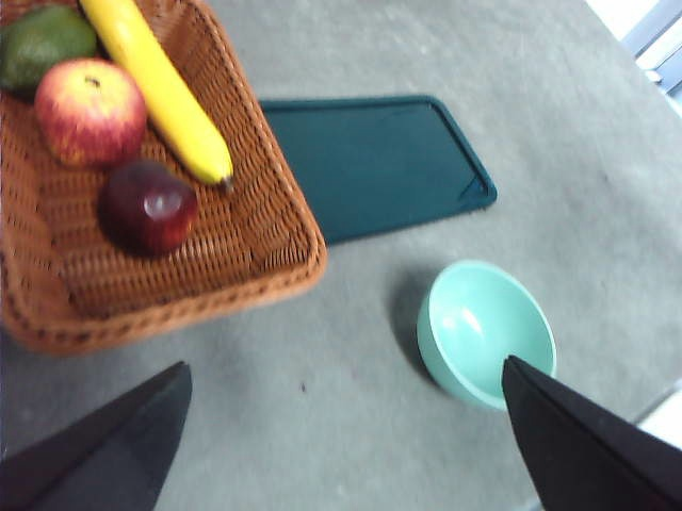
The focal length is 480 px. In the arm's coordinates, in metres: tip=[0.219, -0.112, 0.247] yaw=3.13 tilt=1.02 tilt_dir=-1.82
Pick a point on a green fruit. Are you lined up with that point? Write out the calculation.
Green fruit: pixel (41, 44)
Going straight down, the gripper lands at: (217, 509)
Offset right in the picture ≈ -0.174 m
Offset up in the picture ≈ 0.266 m
Picture right, in the arm's axes = (cos(yaw), sin(yaw)) = (cos(3.13), sin(3.13)) = (-1.000, 0.012)
Picture up, in the arm's axes = (-sin(yaw), cos(yaw)) = (-0.012, -1.000)
Move = offset right * picture right + offset up * picture up = -0.174 * (-1.000, 0.012) + 0.266 * (-0.012, -1.000) = (0.171, -0.268) m
Goal = tip + move = (0.219, -0.112) + (0.171, -0.268) = (0.390, -0.380) m
Distance to move = sqrt(0.171^2 + (-0.268)^2) = 0.318 m
Lined up (within 0.02 m)? 0.318 >= 0.02, so no
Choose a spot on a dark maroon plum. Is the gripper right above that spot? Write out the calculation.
Dark maroon plum: pixel (146, 207)
Going straight down, the gripper lands at: (217, 509)
Offset right in the picture ≈ -0.080 m
Offset up in the picture ≈ 0.153 m
Picture right, in the arm's axes = (cos(yaw), sin(yaw)) = (cos(3.13), sin(3.13)) = (-1.000, 0.012)
Picture up, in the arm's axes = (-sin(yaw), cos(yaw)) = (-0.012, -1.000)
Move = offset right * picture right + offset up * picture up = -0.080 * (-1.000, 0.012) + 0.153 * (-0.012, -1.000) = (0.078, -0.154) m
Goal = tip + move = (0.219, -0.112) + (0.078, -0.154) = (0.297, -0.266) m
Distance to move = sqrt(0.078^2 + (-0.154)^2) = 0.173 m
Lined up (within 0.02 m)? 0.173 >= 0.02, so no
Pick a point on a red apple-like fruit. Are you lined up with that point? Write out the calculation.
Red apple-like fruit: pixel (91, 111)
Going straight down, the gripper lands at: (217, 509)
Offset right in the picture ≈ -0.125 m
Offset up in the picture ≈ 0.209 m
Picture right, in the arm's axes = (cos(yaw), sin(yaw)) = (cos(3.13), sin(3.13)) = (-1.000, 0.012)
Picture up, in the arm's axes = (-sin(yaw), cos(yaw)) = (-0.012, -1.000)
Move = offset right * picture right + offset up * picture up = -0.125 * (-1.000, 0.012) + 0.209 * (-0.012, -1.000) = (0.122, -0.210) m
Goal = tip + move = (0.219, -0.112) + (0.122, -0.210) = (0.341, -0.322) m
Distance to move = sqrt(0.122^2 + (-0.210)^2) = 0.243 m
Lined up (within 0.02 m)? 0.243 >= 0.02, so no
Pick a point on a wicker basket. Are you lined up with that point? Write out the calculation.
Wicker basket: pixel (265, 241)
Going straight down, the gripper lands at: (217, 509)
Offset right in the picture ≈ 0.003 m
Offset up in the picture ≈ 0.181 m
Picture right, in the arm's axes = (cos(yaw), sin(yaw)) = (cos(3.13), sin(3.13)) = (-1.000, 0.012)
Picture up, in the arm's axes = (-sin(yaw), cos(yaw)) = (-0.012, -1.000)
Move = offset right * picture right + offset up * picture up = 0.003 * (-1.000, 0.012) + 0.181 * (-0.012, -1.000) = (-0.005, -0.181) m
Goal = tip + move = (0.219, -0.112) + (-0.005, -0.181) = (0.214, -0.293) m
Distance to move = sqrt((-0.005)^2 + (-0.181)^2) = 0.181 m
Lined up (within 0.02 m)? 0.181 >= 0.02, so no
